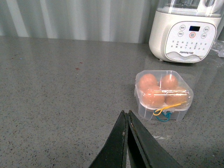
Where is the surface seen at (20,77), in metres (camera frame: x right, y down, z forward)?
(-0.255, -0.025, 0.385)

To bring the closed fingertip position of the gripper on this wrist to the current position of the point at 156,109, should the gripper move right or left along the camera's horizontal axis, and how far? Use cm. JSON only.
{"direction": "right", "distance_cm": 7.0}

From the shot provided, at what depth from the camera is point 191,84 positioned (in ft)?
1.328

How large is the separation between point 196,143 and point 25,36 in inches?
34.46

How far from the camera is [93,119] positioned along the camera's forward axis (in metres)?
0.261

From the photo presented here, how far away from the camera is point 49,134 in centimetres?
23.0

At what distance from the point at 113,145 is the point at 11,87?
0.373m

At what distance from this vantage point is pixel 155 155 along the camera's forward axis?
61mm

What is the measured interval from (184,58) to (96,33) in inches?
17.12

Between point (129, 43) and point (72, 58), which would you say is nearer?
point (72, 58)

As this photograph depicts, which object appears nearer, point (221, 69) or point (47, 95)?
point (47, 95)

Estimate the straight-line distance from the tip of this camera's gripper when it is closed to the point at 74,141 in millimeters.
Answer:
151

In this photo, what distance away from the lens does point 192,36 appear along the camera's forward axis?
435 millimetres

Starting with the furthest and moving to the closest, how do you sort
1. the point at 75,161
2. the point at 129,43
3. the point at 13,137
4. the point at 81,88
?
the point at 129,43 > the point at 81,88 > the point at 13,137 > the point at 75,161

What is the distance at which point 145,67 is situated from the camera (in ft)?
1.572

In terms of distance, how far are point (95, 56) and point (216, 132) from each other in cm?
44.0

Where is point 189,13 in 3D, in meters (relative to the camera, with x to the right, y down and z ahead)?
(0.237, -0.221, 0.423)

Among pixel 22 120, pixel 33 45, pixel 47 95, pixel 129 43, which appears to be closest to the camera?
pixel 22 120

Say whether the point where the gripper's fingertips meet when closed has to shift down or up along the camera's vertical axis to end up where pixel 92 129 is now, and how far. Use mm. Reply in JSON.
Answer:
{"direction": "down", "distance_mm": 53}

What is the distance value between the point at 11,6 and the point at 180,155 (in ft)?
2.872

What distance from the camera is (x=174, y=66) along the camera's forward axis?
0.500 m

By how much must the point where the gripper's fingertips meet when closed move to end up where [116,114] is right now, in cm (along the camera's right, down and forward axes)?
(0.0, 3.5, 17.1)

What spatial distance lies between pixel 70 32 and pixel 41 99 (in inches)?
19.94

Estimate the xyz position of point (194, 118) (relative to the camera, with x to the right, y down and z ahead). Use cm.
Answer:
(16.4, 6.5, 27.6)

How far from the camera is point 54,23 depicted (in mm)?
687

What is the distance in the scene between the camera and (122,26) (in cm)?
68.4

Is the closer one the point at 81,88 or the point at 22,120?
the point at 22,120
